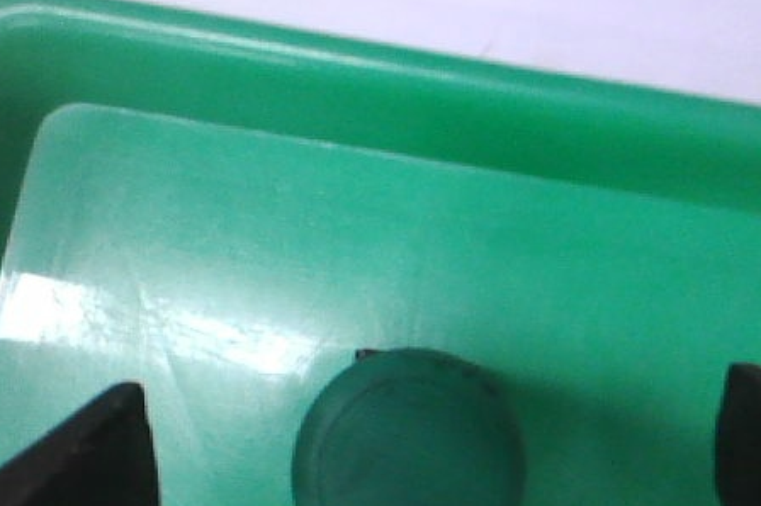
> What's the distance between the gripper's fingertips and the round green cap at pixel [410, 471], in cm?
About 3 centimeters
